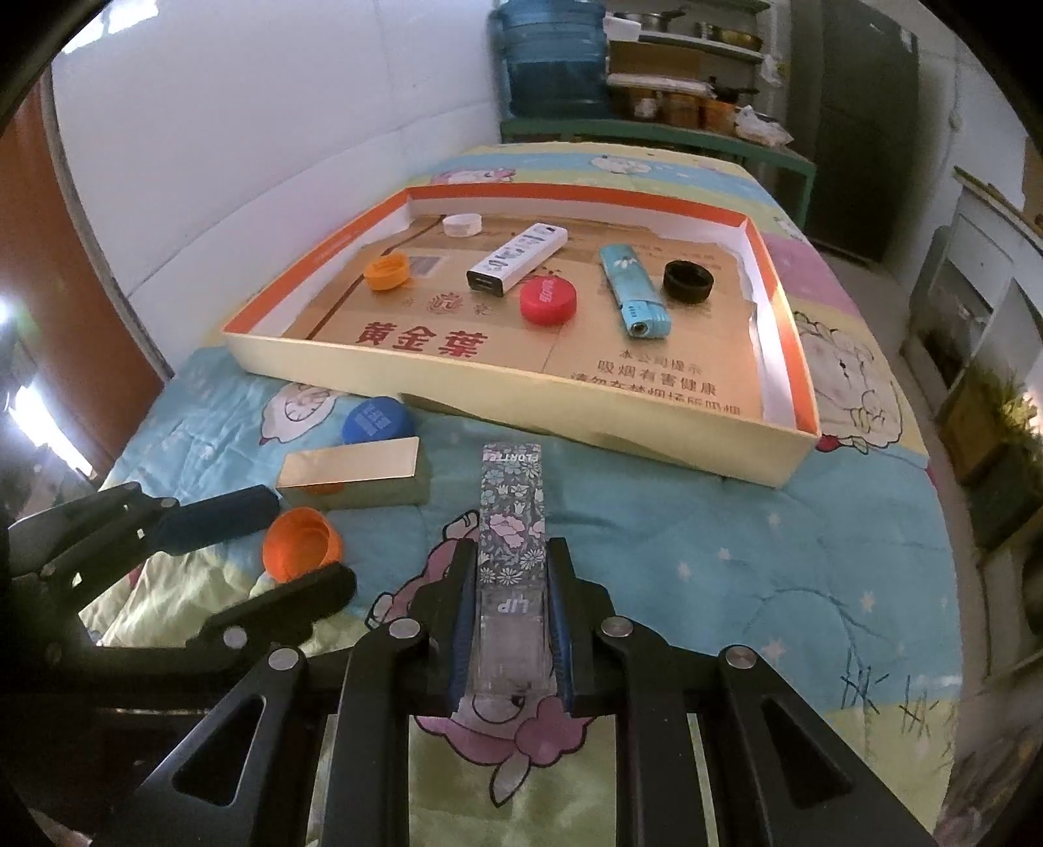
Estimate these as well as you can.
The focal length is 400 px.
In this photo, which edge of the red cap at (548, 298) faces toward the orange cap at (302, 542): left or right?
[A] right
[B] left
B
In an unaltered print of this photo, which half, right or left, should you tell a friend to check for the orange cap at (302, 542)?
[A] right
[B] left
B
